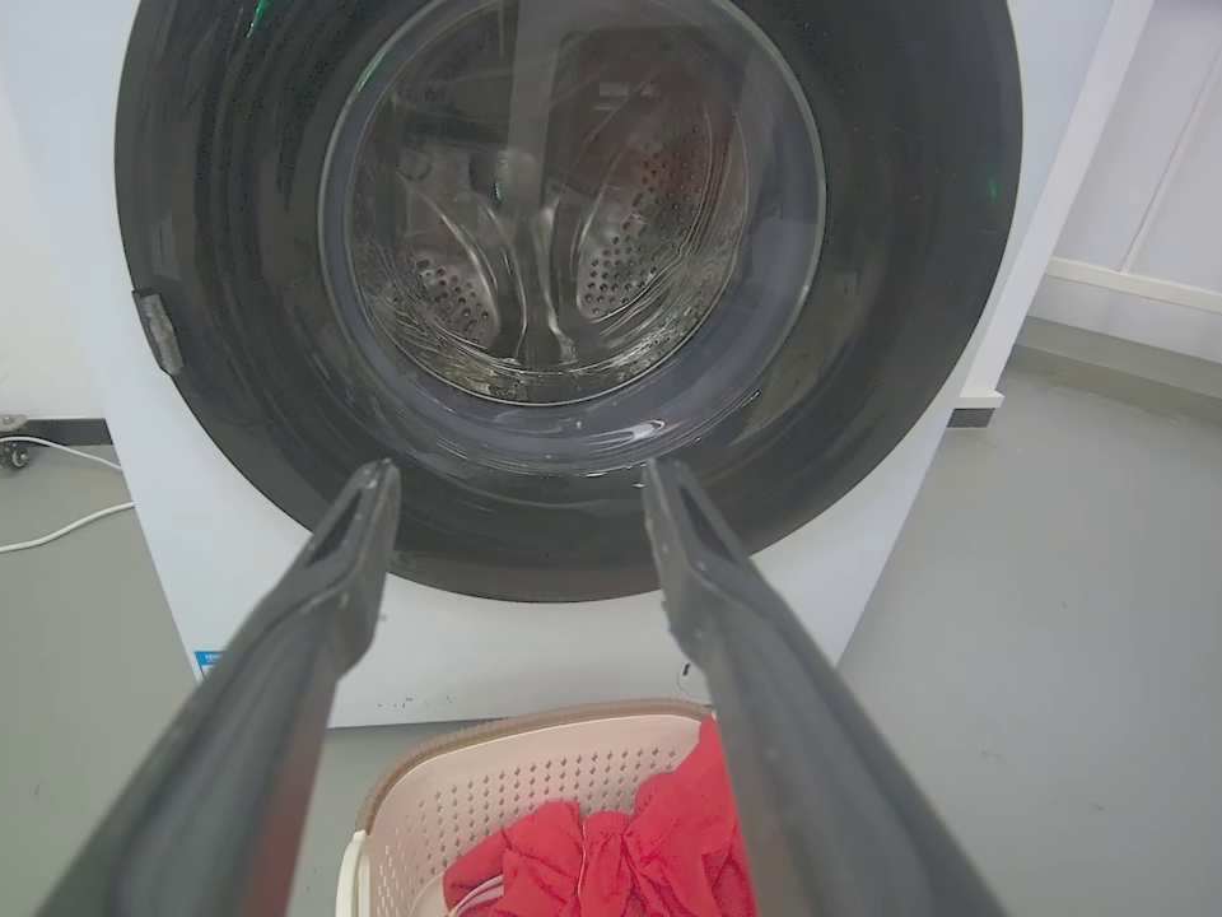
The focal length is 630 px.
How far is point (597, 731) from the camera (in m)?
0.50
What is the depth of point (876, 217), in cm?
35.6
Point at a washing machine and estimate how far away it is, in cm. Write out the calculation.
Location: (507, 243)
Edge pixels: (93, 362), (966, 362)
Apparent size = 966 − 93 = 873 px
Real size ≈ 55.0 cm
Depth = focal length × real size ÷ apparent size = 630 × 55.0 ÷ 873 = 39.7 cm
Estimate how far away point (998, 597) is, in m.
0.83
